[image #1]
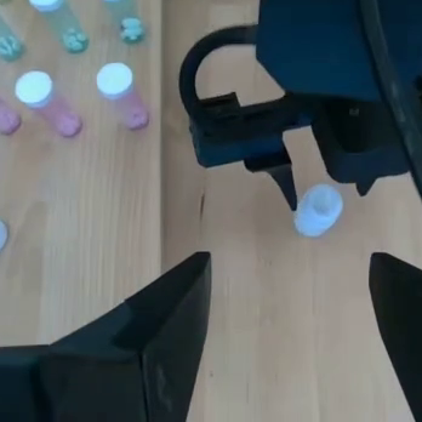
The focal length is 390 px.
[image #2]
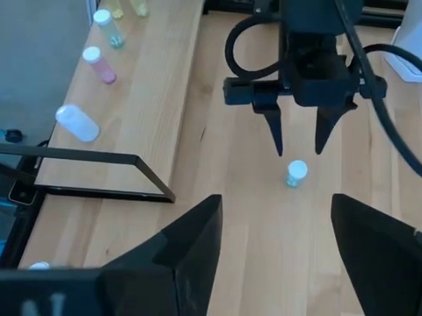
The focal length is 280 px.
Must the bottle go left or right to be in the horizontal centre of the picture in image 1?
left
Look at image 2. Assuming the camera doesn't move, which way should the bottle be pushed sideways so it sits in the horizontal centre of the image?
right
